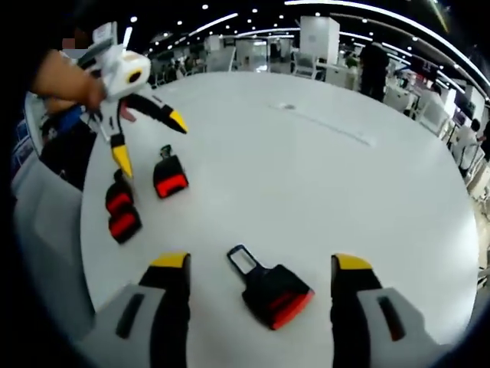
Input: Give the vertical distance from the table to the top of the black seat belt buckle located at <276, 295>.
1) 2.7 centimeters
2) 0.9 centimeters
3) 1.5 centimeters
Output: 1
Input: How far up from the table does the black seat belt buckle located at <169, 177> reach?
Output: 3.1 centimeters
